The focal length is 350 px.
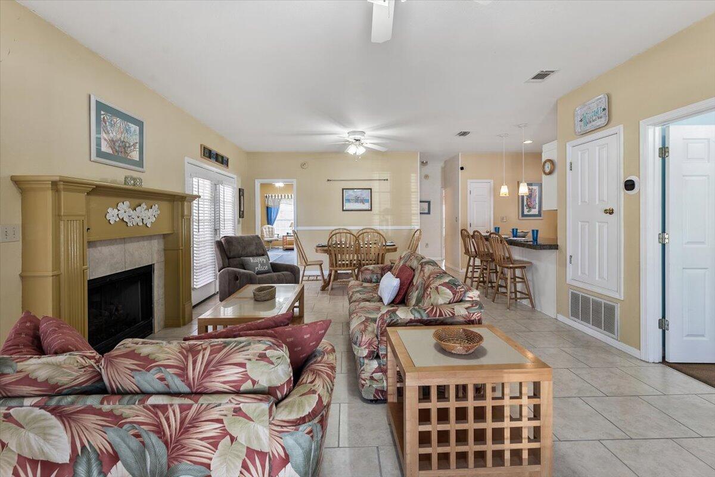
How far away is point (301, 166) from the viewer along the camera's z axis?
7191 mm

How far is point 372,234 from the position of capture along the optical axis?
23.5 ft

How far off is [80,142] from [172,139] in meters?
1.51

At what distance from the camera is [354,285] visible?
3766 mm

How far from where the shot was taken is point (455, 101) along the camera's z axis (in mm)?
4129

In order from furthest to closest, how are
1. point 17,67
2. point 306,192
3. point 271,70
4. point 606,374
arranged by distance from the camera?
1. point 306,192
2. point 271,70
3. point 606,374
4. point 17,67

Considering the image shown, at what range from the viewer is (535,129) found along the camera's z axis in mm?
5402

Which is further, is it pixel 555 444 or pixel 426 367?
pixel 555 444

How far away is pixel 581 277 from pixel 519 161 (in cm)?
442

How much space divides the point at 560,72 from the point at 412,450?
138 inches

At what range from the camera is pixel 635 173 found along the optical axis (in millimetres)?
2979

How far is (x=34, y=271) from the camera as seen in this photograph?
2270 mm

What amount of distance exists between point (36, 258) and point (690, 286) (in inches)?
191

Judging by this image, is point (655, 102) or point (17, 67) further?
point (655, 102)

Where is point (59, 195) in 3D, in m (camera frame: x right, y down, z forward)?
(-1.98, -0.28, 2.31)

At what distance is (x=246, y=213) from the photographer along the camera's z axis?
709 cm

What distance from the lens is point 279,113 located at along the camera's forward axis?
178 inches

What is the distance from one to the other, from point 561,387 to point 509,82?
113 inches

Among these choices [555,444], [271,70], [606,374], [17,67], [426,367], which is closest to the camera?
[426,367]

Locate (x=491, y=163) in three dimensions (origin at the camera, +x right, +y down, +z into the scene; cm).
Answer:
(287, -160, 745)

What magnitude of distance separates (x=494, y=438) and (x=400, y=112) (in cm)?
388

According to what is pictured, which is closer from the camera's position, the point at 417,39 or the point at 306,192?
the point at 417,39

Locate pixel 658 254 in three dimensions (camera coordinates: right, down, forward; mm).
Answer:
(2490, 131, 2879)
